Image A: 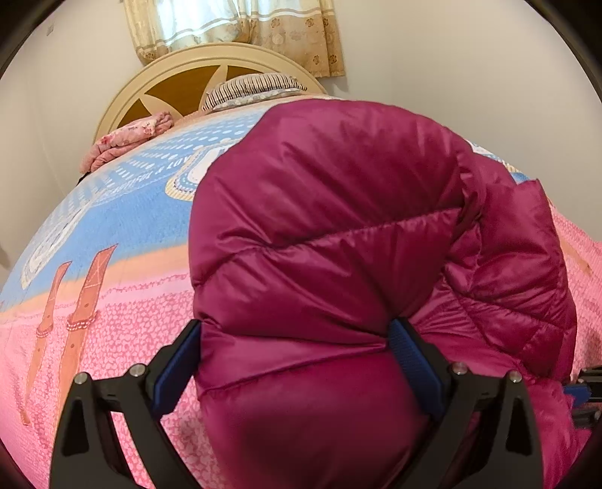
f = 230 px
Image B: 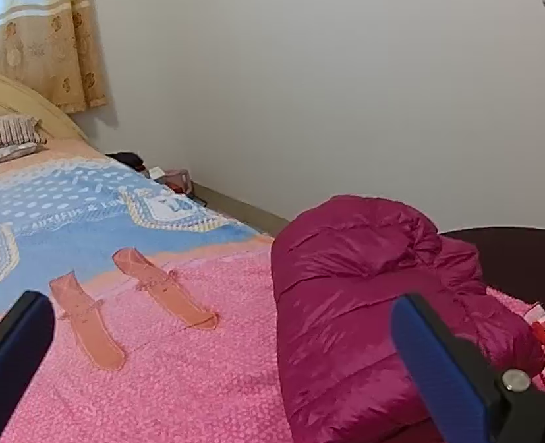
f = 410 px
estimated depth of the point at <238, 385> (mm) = 351
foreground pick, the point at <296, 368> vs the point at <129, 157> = point at <296, 368>
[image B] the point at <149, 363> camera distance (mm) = 376
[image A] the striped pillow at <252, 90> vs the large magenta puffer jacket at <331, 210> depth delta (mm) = 944
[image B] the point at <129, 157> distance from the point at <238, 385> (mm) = 1741
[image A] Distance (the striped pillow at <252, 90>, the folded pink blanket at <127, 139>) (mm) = 727
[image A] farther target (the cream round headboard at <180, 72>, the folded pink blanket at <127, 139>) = cream round headboard
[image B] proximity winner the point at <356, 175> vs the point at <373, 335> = point at <373, 335>
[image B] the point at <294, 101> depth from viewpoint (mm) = 1501
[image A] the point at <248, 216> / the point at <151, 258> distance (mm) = 169
